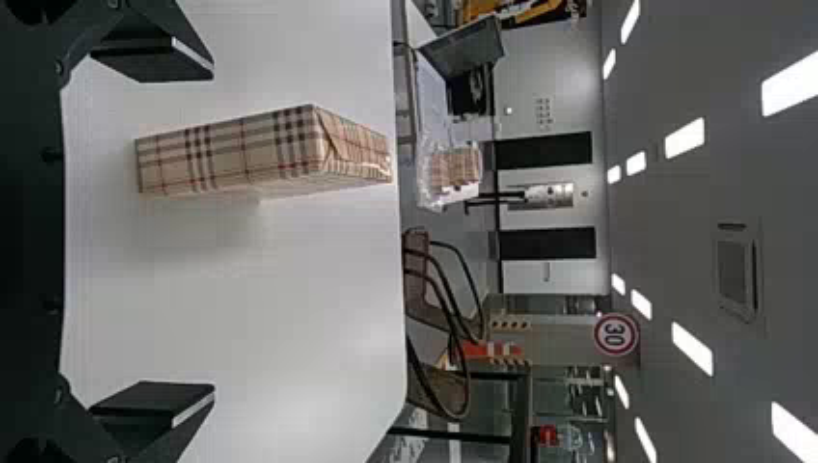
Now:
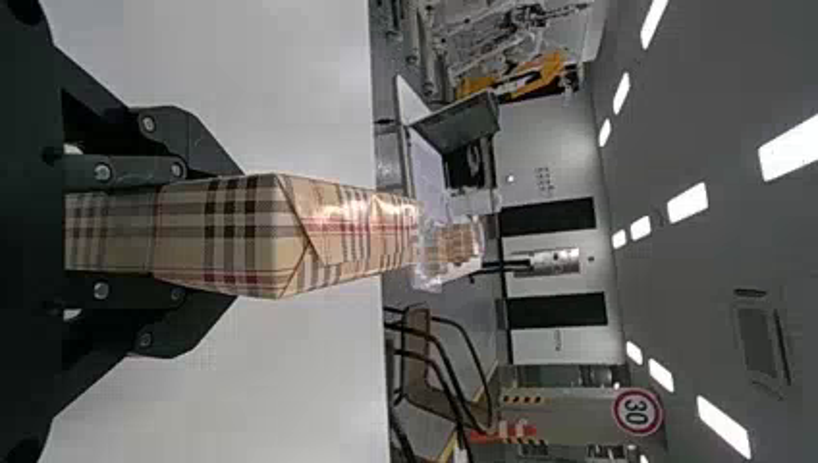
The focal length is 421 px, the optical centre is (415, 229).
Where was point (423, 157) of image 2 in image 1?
[429, 82]
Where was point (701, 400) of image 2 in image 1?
[675, 326]
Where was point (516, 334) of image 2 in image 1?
[506, 265]
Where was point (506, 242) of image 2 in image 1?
[502, 175]
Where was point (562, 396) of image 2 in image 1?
[547, 322]
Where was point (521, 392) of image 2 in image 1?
[509, 318]
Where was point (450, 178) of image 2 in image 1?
[453, 104]
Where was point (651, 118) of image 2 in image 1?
[658, 49]
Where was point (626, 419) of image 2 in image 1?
[604, 341]
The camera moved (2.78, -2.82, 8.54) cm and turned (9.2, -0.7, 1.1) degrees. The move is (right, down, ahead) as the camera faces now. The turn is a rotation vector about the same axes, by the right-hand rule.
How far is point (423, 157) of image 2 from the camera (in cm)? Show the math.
Match in image 1: (429, 82)
Lens distortion: small
With the camera's turn undone = (429, 82) rotated by (-9.2, 0.7, -1.1) degrees = (431, 154)
Shift in x = 431 - 423 = 8 px, too small to triangulate
Depth by eye ≈ 126.3 cm
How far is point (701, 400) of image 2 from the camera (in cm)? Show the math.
Match in image 1: (675, 326)
Lens distortion: small
With the camera's turn undone = (675, 326) rotated by (-9.2, 0.7, -1.1) degrees = (698, 396)
Shift in y = 396 - 400 = -4 px, too small to triangulate
Depth by eye ≈ 497.1 cm
